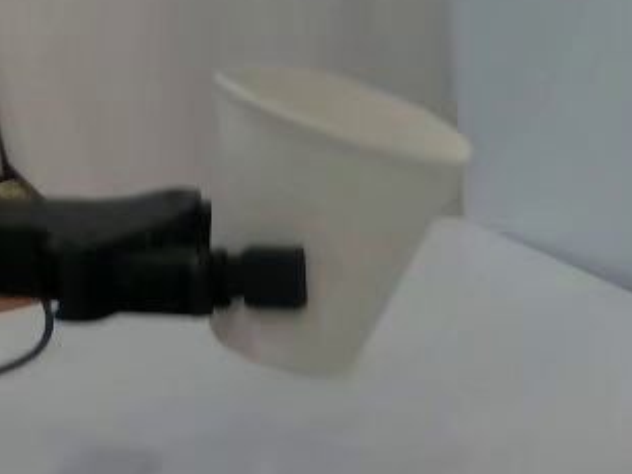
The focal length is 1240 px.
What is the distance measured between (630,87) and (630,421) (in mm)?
217

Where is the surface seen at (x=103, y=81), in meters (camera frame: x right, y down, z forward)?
(-0.370, -0.270, 2.226)

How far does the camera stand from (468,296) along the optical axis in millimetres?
768

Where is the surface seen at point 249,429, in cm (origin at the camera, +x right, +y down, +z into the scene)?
(-3.4, 9.6, 61.8)

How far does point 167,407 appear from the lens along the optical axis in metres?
0.651

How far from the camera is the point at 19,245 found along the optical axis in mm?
395

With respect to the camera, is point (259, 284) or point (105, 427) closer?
point (259, 284)

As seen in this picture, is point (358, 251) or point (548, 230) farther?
point (548, 230)

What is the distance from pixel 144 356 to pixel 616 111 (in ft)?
1.018

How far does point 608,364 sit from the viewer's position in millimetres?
654

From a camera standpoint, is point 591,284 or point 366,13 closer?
point 591,284

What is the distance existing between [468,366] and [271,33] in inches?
36.56

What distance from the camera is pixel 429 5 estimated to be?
117.8 cm

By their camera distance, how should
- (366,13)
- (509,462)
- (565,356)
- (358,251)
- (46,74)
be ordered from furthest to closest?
(46,74), (366,13), (565,356), (509,462), (358,251)

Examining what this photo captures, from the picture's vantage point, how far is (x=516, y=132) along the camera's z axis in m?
0.837

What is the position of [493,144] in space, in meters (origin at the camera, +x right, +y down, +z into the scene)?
(0.124, -0.065, 0.871)

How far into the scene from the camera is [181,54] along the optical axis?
1842mm

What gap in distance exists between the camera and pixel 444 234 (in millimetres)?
891

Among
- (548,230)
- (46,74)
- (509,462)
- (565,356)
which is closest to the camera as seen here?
(509,462)

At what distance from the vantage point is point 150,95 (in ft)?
6.591

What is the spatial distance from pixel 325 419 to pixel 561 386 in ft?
0.405

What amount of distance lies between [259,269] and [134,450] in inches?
9.66

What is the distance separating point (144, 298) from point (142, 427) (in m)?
0.253
